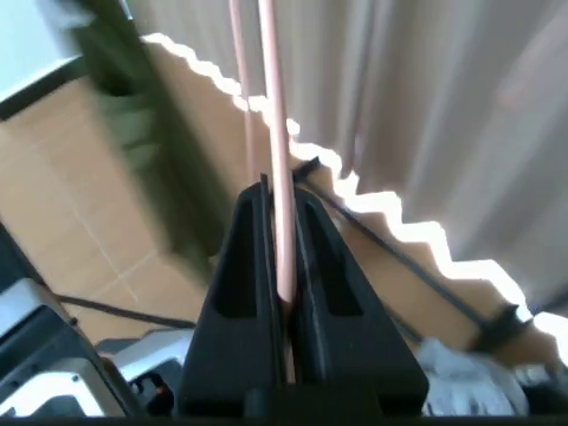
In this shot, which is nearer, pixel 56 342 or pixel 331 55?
pixel 56 342

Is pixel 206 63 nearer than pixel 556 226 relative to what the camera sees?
No

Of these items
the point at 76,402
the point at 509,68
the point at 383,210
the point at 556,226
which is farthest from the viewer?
the point at 383,210

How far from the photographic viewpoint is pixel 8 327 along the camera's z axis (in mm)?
421

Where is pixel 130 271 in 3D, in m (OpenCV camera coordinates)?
(-0.509, 0.195, 1.234)

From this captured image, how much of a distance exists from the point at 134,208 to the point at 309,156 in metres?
0.656

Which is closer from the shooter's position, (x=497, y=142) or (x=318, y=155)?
(x=497, y=142)

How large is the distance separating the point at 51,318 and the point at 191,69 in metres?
1.424

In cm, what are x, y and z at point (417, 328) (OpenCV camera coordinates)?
(35.7, 31.4, 107.9)

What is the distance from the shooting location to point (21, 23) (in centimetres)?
149.1

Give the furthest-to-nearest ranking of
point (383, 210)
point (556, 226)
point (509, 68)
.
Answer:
point (383, 210)
point (556, 226)
point (509, 68)

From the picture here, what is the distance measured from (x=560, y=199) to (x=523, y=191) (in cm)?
6.9

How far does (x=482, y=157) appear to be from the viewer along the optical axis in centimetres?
87.7

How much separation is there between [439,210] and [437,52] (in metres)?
0.474

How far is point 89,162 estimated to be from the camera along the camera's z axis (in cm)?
147.7

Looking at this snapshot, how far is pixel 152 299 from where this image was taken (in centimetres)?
118.0

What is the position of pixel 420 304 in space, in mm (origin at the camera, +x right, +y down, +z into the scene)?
(376, 256, 1109)

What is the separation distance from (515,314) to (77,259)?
4.395 ft

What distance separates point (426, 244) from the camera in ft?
3.904

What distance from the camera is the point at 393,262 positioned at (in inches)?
46.27

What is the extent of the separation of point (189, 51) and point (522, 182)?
4.061ft

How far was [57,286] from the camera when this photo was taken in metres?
1.229

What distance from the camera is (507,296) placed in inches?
43.11
